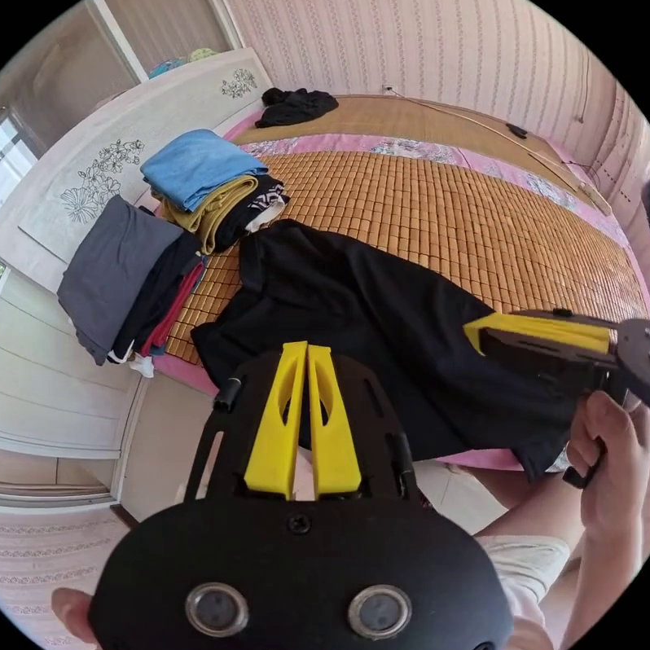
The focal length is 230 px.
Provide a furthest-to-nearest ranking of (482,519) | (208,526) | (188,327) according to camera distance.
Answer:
(482,519), (188,327), (208,526)

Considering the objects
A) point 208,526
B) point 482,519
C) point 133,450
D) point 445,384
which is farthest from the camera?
point 133,450

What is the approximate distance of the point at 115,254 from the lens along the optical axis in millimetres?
390

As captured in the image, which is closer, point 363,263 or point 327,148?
point 363,263

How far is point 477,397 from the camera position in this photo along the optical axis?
34.3 centimetres

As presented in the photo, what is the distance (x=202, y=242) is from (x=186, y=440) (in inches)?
38.98

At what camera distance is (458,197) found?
24.63 inches

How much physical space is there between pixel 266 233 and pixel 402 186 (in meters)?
0.476

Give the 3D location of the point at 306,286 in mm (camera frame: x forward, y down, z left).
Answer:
(489, -83, 39)

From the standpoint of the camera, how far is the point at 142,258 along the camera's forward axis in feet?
1.330

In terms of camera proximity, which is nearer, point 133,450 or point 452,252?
point 452,252

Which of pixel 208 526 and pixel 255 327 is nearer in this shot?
pixel 208 526

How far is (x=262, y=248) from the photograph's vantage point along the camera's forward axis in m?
0.528

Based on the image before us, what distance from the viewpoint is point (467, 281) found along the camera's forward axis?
0.496 meters

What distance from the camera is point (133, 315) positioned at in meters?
0.395

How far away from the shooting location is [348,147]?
0.833 m

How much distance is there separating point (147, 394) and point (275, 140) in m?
1.613

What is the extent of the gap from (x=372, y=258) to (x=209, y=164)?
0.501m

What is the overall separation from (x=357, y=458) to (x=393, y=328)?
1.236 ft

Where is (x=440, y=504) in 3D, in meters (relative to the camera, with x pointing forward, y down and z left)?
(0.730, 0.755, -0.517)

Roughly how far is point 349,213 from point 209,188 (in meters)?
0.385

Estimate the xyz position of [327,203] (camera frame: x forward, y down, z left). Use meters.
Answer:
(0.655, -0.373, -0.013)

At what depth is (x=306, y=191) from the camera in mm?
700
